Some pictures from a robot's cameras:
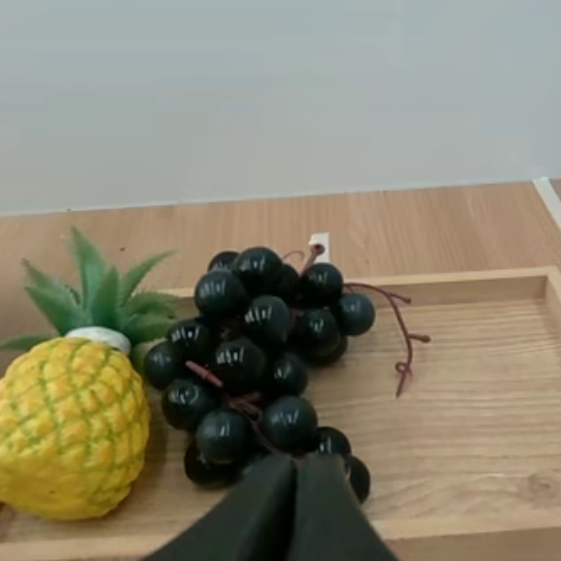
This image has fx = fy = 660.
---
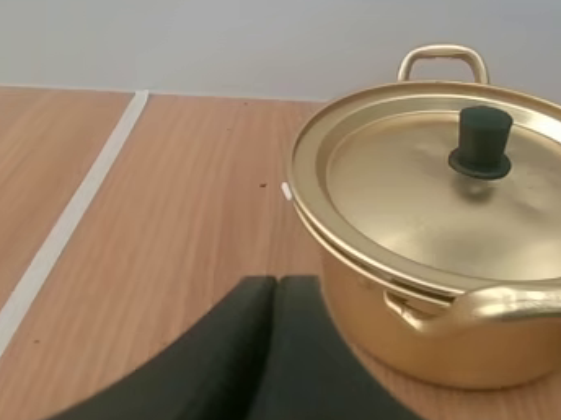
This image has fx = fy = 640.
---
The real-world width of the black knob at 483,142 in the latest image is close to 21mm.
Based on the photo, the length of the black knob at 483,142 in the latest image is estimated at 34mm.
